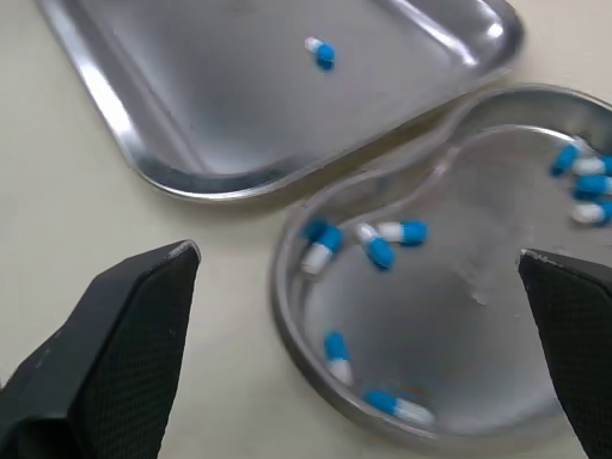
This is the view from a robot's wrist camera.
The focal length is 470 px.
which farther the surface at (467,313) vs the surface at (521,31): The surface at (521,31).
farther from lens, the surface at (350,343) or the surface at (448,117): The surface at (448,117).
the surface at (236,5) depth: 29.2cm.
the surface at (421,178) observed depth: 20.1cm.
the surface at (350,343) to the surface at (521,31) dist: 17.7cm.
